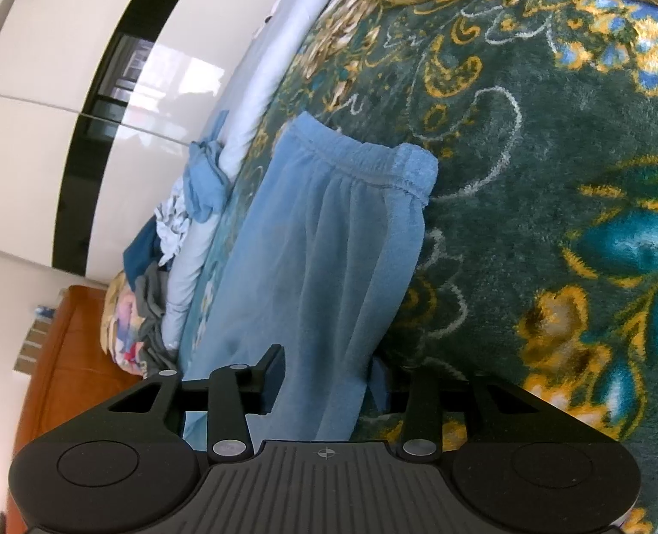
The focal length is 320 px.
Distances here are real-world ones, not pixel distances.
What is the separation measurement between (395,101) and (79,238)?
2.196m

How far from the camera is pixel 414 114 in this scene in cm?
17.1

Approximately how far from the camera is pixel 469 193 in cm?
12.8

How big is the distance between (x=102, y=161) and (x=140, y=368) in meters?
1.217

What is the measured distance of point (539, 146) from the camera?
0.330 feet

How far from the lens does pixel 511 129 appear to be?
113mm

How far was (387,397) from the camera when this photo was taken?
0.297 feet

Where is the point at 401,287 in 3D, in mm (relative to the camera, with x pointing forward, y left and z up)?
(127, -29, -8)

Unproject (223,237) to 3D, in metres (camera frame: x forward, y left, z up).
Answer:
(0.542, 0.185, 0.052)

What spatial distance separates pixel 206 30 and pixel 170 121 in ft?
1.894

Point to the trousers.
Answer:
(330, 244)

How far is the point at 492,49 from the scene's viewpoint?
0.411ft

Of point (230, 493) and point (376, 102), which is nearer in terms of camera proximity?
point (230, 493)

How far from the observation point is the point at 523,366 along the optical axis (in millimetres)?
91

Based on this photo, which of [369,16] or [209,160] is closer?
[369,16]

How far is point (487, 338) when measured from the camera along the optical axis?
0.107m

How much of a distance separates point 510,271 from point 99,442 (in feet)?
0.439

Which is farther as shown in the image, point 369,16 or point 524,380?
point 369,16
